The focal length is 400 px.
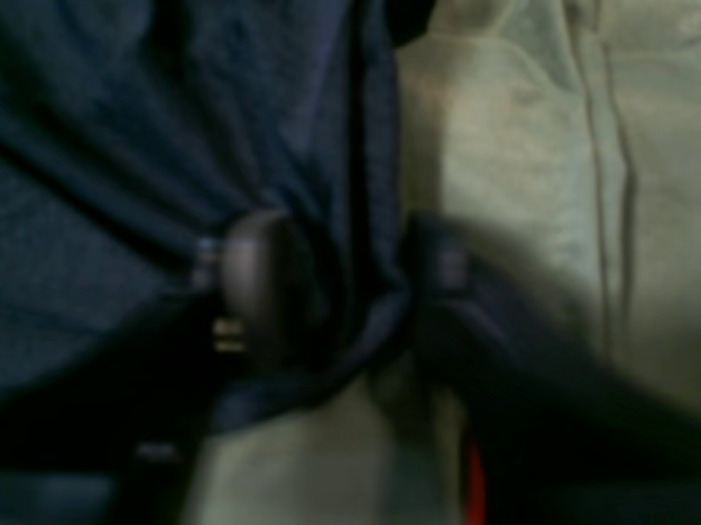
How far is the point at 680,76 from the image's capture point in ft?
0.430

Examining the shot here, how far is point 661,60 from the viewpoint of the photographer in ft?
0.440

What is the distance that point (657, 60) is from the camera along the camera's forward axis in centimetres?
13.4

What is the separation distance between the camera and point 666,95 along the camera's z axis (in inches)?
4.95

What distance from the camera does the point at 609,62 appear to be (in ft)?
0.434

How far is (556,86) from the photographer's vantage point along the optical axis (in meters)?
0.118
